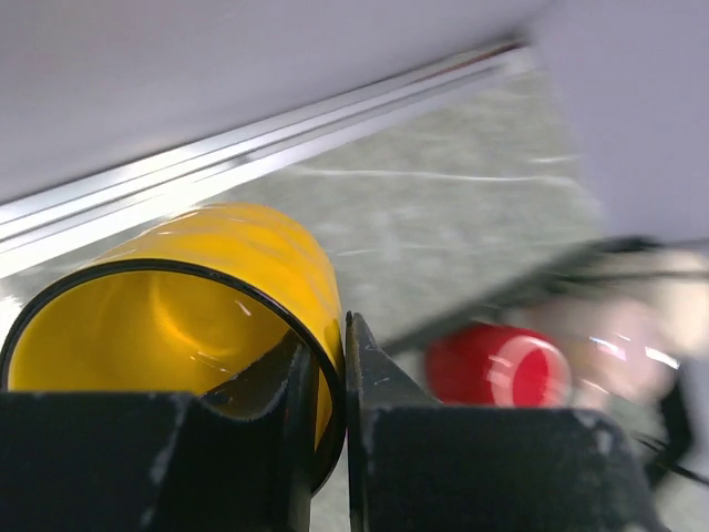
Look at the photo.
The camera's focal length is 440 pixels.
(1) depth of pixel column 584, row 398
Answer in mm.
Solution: Pixel column 584, row 398 sits about 362mm away.
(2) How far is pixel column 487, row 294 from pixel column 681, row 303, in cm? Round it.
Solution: roughly 17cm
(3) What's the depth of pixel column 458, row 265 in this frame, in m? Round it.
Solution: Pixel column 458, row 265 sits about 0.45m away.
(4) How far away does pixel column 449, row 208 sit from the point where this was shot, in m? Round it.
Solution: Roughly 0.45m from the viewpoint.
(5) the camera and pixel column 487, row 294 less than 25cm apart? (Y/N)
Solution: N
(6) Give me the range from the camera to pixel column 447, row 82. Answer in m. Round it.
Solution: It's roughly 0.47m from the lens.
